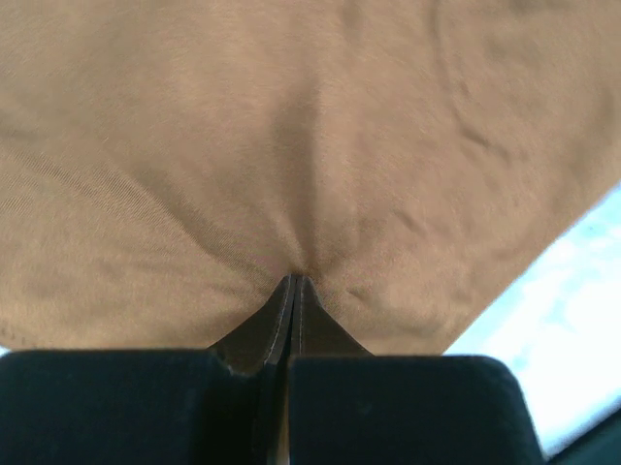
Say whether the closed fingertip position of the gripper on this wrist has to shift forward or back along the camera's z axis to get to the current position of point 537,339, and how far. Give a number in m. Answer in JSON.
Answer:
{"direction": "forward", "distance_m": 0.037}

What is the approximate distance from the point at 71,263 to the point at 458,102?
0.15 m

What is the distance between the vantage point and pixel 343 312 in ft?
0.52

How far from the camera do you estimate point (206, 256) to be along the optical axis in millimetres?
144

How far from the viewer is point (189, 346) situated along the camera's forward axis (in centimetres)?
15.6

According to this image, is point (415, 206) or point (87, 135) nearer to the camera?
point (87, 135)

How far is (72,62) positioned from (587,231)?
20.9cm

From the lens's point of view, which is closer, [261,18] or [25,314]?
[261,18]

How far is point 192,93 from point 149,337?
95 mm

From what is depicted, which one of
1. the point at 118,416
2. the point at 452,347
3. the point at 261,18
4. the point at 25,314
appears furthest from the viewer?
the point at 452,347

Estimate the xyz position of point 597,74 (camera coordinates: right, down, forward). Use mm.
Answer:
(107, -61, 141)

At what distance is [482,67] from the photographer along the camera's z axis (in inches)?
5.32

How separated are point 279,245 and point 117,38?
0.09m

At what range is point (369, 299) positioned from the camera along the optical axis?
157 millimetres

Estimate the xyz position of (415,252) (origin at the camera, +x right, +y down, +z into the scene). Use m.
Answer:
(0.042, 0.006, 0.154)

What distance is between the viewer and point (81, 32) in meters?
0.11

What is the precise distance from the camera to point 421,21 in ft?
0.41

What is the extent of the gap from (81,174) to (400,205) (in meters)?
0.12

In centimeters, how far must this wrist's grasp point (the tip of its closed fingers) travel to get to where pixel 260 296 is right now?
1.6

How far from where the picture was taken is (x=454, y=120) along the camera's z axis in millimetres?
141

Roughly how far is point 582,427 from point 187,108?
10.48 inches

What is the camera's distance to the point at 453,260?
0.519 ft

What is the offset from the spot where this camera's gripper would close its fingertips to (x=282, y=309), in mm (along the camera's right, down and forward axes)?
(-2, 1, -43)

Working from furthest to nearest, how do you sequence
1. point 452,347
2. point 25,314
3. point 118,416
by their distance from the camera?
point 452,347 → point 25,314 → point 118,416

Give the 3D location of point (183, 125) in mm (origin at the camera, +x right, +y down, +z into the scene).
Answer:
(-43, -38, 127)

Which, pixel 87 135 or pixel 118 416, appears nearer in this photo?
pixel 118 416

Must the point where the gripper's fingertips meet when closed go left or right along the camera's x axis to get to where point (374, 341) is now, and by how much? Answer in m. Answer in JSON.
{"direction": "right", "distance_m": 0.033}
